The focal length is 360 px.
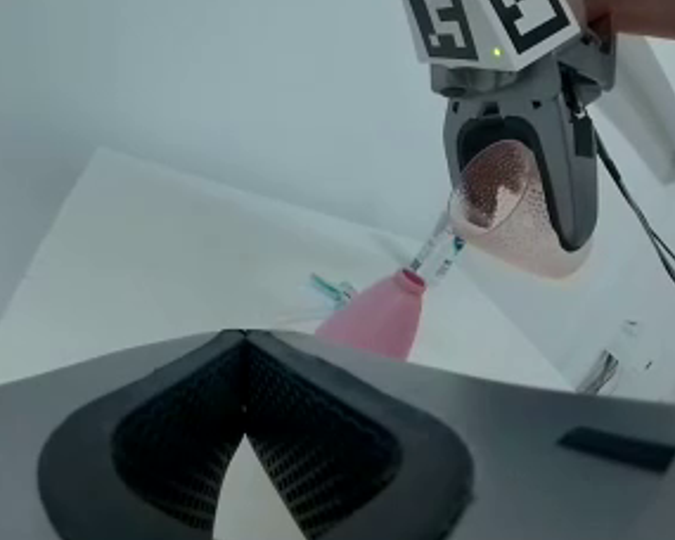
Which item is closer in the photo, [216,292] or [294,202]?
[216,292]

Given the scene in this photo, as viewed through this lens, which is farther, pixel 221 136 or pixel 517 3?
pixel 221 136

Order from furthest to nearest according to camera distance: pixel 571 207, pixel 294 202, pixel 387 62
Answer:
pixel 294 202 > pixel 387 62 > pixel 571 207

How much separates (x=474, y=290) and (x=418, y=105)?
0.417 meters

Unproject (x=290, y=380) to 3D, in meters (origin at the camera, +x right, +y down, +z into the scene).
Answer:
(-0.012, 0.030, 0.098)

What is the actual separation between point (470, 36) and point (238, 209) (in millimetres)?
450

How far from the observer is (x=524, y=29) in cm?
17.5

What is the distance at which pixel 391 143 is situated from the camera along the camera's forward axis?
738 mm

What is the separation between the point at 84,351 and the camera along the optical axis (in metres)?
0.243

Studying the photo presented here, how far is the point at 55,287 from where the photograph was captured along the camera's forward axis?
0.864ft

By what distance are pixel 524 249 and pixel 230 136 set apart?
525 millimetres

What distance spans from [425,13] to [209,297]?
0.333 meters

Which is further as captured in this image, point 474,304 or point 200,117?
point 474,304

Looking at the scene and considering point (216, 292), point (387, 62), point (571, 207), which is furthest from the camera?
point (387, 62)

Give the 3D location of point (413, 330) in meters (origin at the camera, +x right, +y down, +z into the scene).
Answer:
(0.060, 0.048, 0.299)

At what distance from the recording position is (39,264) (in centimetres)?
26.7

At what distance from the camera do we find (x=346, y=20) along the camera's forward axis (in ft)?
1.800

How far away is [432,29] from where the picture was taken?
0.688 feet

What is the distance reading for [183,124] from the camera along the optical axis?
0.551m

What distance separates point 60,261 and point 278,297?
0.818ft

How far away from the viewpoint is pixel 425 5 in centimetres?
19.8

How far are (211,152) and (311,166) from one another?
20.4 centimetres

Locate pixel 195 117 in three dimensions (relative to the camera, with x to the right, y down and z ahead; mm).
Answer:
(-246, -264, 551)
